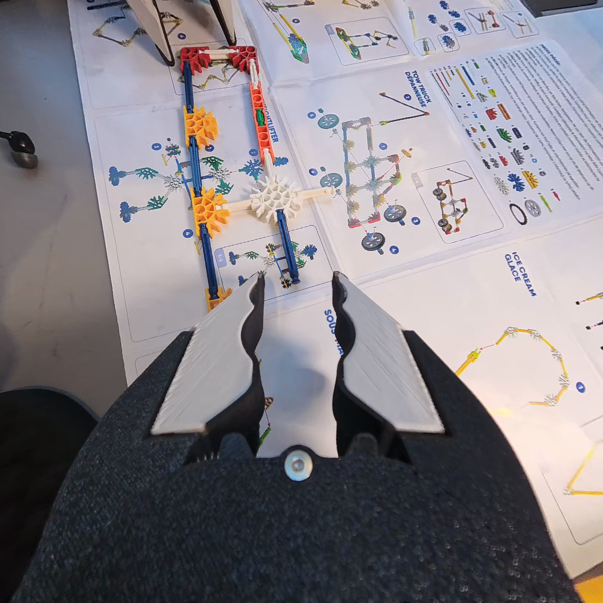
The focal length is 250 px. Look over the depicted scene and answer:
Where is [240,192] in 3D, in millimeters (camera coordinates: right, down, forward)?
(-45, -81, 188)

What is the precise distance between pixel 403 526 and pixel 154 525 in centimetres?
4.3

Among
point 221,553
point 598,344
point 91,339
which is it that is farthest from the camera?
point 598,344

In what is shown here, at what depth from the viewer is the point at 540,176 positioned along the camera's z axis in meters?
0.212

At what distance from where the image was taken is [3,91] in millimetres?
192

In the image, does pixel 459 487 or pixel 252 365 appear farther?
pixel 252 365

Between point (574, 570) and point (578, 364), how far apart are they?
4.53 inches

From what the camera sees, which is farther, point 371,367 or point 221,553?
point 371,367

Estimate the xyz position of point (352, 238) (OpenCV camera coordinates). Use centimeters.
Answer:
(3.7, -4.6, 18.5)

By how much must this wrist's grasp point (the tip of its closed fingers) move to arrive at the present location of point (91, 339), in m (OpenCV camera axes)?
(-0.128, 0.037, 0.001)

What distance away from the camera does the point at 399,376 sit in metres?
0.076

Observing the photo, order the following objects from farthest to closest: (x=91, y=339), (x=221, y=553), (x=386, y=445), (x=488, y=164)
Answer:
1. (x=488, y=164)
2. (x=91, y=339)
3. (x=386, y=445)
4. (x=221, y=553)

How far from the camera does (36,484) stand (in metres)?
0.118

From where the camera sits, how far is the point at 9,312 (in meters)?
0.153

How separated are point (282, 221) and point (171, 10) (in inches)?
9.23

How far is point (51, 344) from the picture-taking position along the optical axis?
0.151 meters

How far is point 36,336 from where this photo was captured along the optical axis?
151mm

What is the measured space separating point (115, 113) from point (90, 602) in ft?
0.894

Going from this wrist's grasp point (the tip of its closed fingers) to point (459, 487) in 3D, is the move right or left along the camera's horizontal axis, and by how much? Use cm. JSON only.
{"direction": "right", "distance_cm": 3.2}

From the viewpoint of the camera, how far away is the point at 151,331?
157 mm

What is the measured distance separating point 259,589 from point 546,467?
7.78 inches

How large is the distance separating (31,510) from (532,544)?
185mm

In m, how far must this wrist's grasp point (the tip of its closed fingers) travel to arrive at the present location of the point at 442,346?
0.104

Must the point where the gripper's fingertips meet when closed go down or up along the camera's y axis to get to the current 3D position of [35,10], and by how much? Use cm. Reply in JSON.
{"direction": "up", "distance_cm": 23.4}

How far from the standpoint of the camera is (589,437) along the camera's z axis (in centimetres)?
15.7

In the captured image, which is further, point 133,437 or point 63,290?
point 63,290

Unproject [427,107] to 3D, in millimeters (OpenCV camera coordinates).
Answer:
(110, -170, 221)
